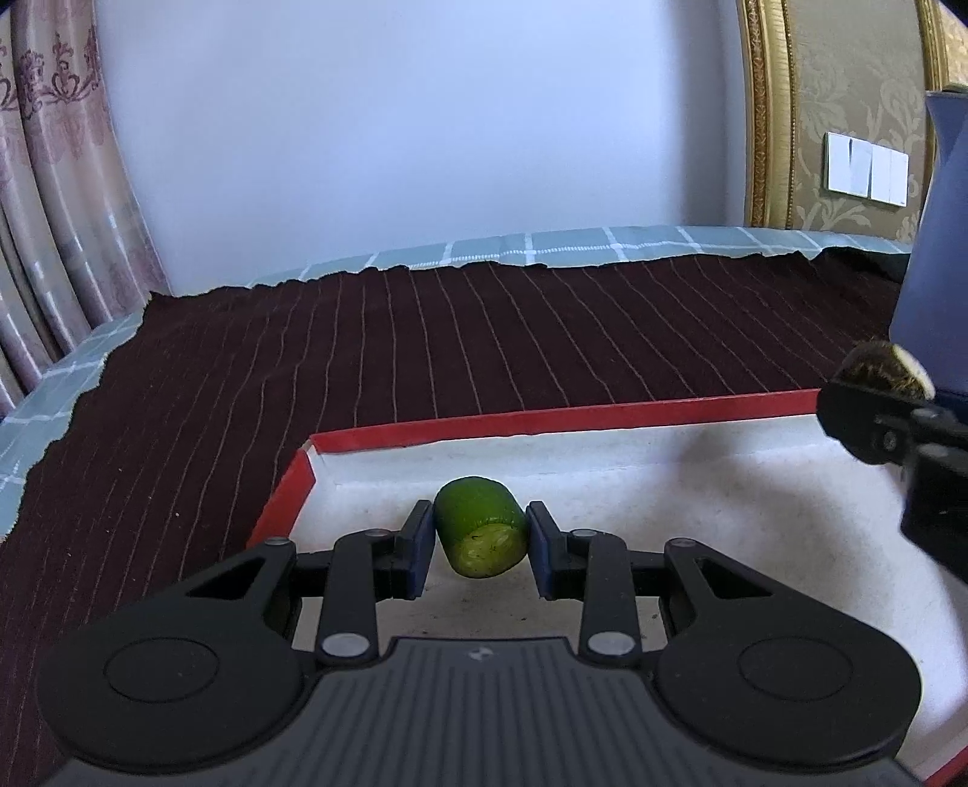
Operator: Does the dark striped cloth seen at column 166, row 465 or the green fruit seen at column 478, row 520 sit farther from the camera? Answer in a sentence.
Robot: Depth comparison of the dark striped cloth seen at column 166, row 465 and the green fruit seen at column 478, row 520: the farther is the dark striped cloth.
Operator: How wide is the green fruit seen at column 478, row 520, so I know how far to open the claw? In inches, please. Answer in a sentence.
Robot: The green fruit seen at column 478, row 520 measures 1.1 inches across.
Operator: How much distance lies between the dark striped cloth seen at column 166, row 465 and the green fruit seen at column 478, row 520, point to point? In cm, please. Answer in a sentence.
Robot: A straight line from the dark striped cloth seen at column 166, row 465 to the green fruit seen at column 478, row 520 would be 25.0 centimeters long.
